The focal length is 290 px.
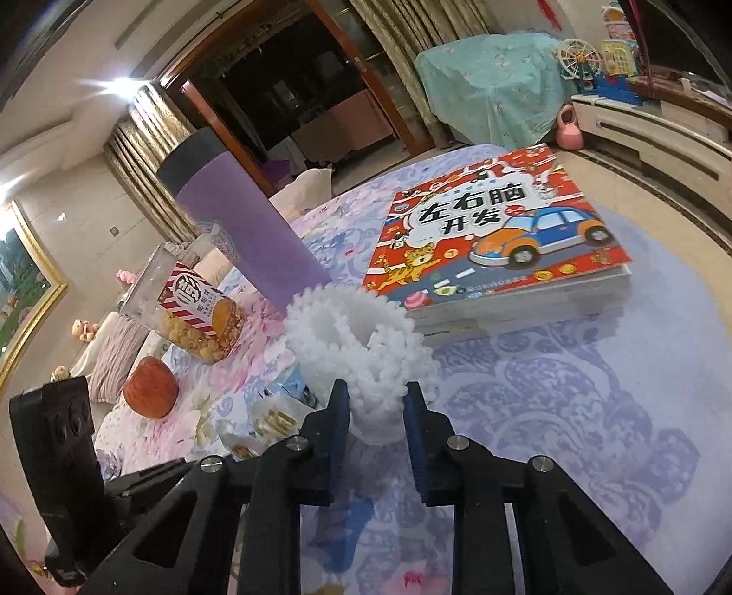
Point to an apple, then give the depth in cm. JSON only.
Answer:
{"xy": [150, 389], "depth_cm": 29.2}

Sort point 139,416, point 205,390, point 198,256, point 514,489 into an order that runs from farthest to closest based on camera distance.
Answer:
point 198,256 → point 139,416 → point 205,390 → point 514,489

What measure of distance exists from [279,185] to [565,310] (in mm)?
3071

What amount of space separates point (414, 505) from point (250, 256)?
212mm

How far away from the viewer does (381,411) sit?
0.103 metres

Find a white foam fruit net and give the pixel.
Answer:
(354,349)

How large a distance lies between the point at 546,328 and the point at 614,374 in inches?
1.76

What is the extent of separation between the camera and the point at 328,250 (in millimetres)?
347

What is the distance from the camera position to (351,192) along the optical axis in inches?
17.74

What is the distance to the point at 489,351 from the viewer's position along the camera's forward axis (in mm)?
139

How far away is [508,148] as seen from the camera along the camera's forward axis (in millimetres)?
1197

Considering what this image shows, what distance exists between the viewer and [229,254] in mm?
223

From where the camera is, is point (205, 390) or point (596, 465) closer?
point (596, 465)

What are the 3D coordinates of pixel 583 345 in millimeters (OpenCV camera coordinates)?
(105, 21, 108)

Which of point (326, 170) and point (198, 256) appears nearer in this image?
point (326, 170)

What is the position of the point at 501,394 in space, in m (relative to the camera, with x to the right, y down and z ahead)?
(0.064, 0.045, 0.120)

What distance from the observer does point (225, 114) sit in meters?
2.465

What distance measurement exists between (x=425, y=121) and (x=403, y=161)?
1.514 ft

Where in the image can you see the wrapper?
(275,415)

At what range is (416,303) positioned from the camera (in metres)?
0.152
